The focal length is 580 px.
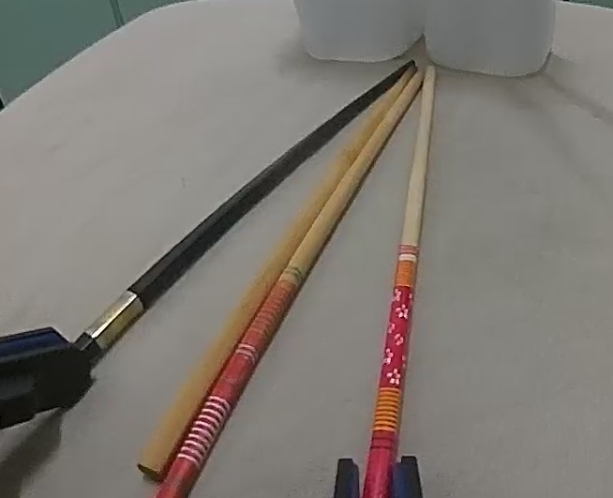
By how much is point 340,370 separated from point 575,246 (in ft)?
0.276

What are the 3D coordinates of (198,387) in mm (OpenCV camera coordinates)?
(-29, 35, 145)

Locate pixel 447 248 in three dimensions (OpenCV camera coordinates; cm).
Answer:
(4.3, -0.1, 17.4)

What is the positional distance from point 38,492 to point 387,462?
0.302 ft

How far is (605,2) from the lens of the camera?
165.4cm

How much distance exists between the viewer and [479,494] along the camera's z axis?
0.364 ft

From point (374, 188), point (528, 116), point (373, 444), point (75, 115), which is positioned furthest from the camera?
point (75, 115)

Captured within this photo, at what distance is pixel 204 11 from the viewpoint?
45.4cm

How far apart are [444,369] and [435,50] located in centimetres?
20.1

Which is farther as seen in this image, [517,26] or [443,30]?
[443,30]

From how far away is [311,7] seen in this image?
297 mm

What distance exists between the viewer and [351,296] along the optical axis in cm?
16.5

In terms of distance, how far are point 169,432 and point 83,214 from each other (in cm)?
13.3

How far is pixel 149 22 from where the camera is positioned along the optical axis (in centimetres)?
47.6

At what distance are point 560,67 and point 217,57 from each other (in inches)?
8.13

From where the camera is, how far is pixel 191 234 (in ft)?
0.658

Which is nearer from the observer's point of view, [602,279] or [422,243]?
[602,279]

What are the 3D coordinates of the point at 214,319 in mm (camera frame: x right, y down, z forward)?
(-28, 20, 169)

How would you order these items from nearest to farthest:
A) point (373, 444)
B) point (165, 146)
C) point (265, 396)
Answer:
point (373, 444) < point (265, 396) < point (165, 146)

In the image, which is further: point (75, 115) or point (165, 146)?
point (75, 115)

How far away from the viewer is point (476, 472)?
0.115m

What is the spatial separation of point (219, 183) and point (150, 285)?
0.204 feet

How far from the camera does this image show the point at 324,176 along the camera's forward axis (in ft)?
0.715
